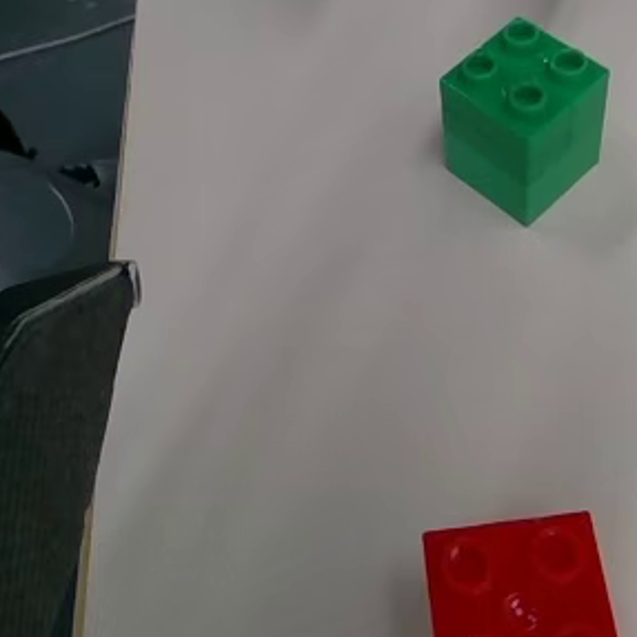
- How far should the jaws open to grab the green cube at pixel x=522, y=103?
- 0.045 m
